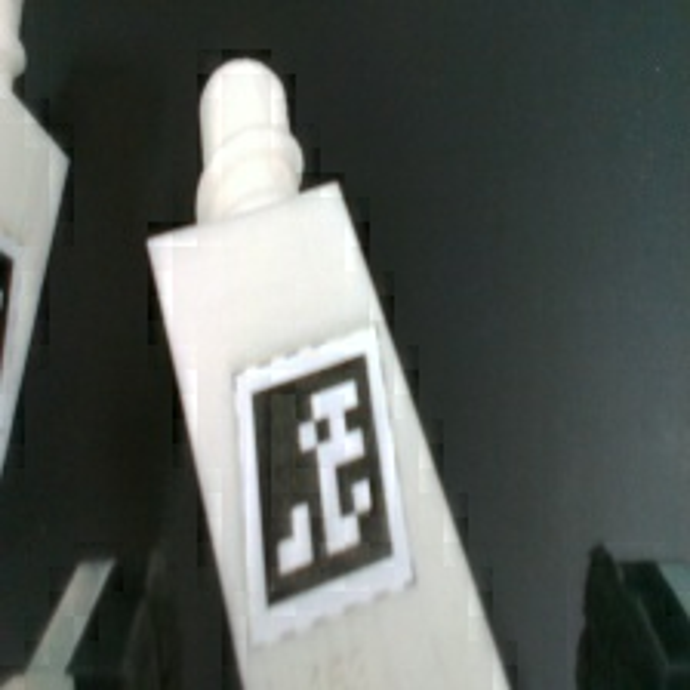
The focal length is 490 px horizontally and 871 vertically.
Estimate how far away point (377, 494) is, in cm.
7.7
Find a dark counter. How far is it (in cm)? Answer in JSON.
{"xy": [540, 155], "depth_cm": 13.9}
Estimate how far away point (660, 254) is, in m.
0.131
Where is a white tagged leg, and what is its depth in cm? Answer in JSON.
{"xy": [309, 371], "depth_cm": 8.2}
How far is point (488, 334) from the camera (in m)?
0.125
